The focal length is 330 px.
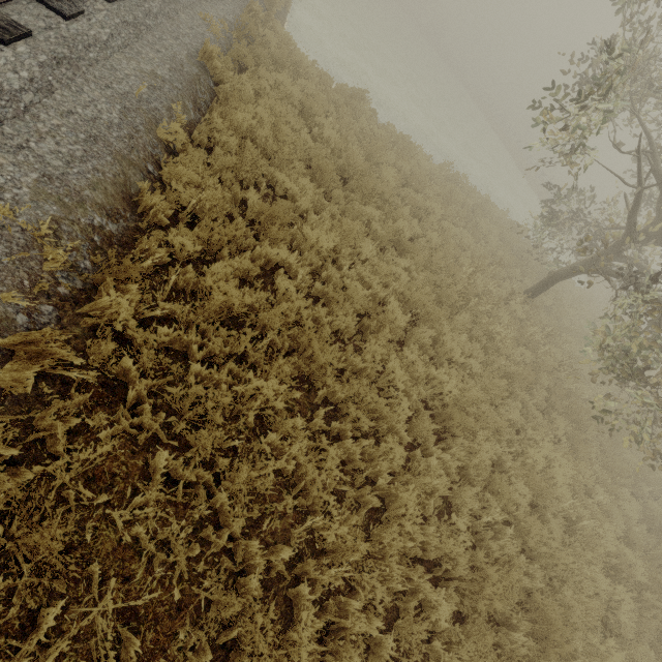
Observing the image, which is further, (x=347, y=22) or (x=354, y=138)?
(x=347, y=22)

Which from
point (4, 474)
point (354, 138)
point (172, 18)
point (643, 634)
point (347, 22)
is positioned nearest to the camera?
point (4, 474)

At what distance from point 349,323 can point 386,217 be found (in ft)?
14.8

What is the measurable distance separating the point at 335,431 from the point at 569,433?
7209mm

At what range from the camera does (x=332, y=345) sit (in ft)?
17.4

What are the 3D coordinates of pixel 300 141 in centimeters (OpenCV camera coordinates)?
(-70, -433, 755)

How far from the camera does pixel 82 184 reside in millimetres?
3770

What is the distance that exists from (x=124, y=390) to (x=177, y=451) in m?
0.84

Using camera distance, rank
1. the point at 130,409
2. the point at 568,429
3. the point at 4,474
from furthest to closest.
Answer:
1. the point at 568,429
2. the point at 130,409
3. the point at 4,474

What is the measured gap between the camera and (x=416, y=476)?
4.71 metres

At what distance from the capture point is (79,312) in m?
3.43

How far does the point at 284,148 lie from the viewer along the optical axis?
674 cm

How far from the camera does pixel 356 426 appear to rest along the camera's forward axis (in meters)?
4.70

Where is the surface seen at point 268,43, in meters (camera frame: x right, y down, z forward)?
(-1.88, -8.60, 9.92)

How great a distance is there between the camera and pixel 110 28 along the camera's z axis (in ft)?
17.5

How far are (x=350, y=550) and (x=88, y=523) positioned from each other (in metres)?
2.45

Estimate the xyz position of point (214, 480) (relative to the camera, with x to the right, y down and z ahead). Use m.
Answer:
(-1.22, 1.57, 3.48)

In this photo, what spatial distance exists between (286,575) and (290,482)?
2.93 feet

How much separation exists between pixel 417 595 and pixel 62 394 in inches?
172

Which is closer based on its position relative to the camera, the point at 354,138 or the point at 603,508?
the point at 603,508

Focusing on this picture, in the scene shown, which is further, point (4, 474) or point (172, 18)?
point (172, 18)

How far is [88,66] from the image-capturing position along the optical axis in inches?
186

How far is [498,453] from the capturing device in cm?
628
